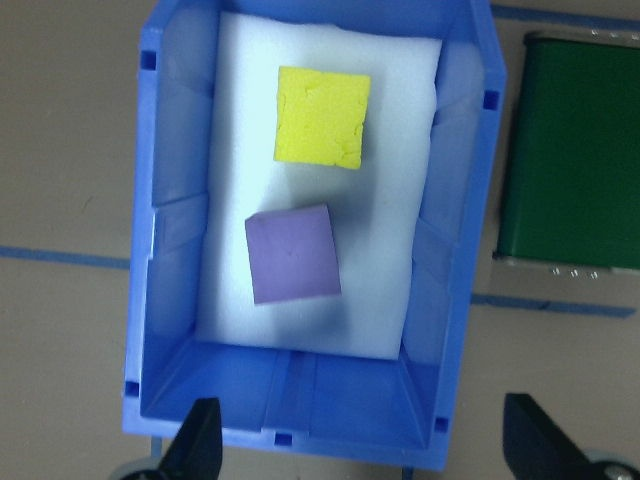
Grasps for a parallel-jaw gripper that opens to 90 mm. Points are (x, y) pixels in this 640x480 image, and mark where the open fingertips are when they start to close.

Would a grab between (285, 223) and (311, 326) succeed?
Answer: No

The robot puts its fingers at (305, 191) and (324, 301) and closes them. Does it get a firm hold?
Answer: Yes

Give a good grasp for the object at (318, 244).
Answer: [[240, 256], [349, 242]]

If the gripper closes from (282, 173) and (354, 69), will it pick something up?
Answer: Yes

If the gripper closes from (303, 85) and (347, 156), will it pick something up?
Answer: No

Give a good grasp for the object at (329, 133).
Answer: [[263, 117], [375, 130]]

